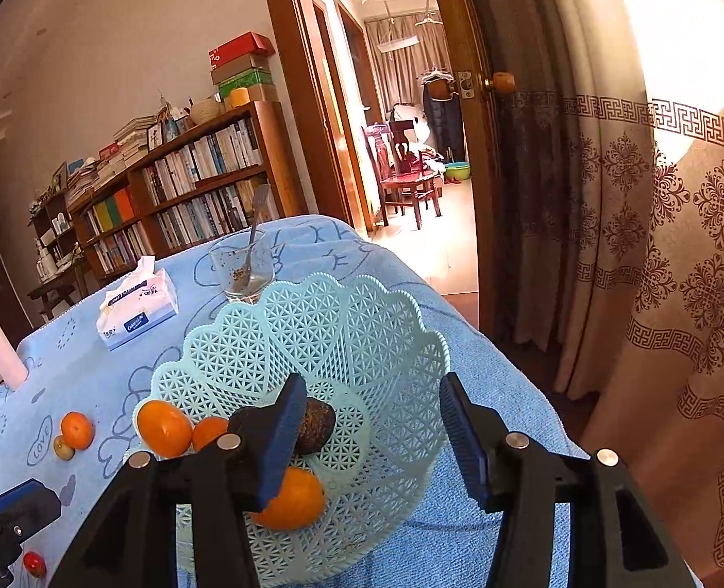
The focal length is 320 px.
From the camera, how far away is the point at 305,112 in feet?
3.928

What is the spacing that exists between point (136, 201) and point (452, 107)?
4097 mm

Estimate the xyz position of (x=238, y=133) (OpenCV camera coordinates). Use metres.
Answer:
(-0.513, -0.663, 1.121)

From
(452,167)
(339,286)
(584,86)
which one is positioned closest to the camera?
(339,286)

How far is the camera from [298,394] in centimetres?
10.8

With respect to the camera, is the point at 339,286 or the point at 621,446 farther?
the point at 621,446

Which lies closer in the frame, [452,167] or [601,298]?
[601,298]

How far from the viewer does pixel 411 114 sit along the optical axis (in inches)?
165.57

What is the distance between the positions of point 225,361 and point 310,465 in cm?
11.7

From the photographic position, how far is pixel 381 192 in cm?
281.0

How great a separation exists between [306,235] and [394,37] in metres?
4.885

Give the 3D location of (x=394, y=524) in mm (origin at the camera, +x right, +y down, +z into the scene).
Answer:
(11, 82, 90)

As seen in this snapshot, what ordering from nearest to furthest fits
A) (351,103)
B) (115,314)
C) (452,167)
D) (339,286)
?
(339,286) < (115,314) < (351,103) < (452,167)

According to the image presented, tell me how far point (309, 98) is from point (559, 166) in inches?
40.05

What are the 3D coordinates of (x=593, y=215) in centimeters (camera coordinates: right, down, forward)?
(52.7, -18.4, 56.6)

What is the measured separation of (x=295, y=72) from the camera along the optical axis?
3.612 feet

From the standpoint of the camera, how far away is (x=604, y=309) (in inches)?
24.83

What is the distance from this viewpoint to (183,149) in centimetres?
118.2

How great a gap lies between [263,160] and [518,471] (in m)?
1.235

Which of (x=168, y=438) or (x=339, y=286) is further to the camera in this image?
(x=339, y=286)

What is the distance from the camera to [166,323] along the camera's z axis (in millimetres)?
367

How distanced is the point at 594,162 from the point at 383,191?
7.945ft

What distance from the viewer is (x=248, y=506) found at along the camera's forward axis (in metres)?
0.061
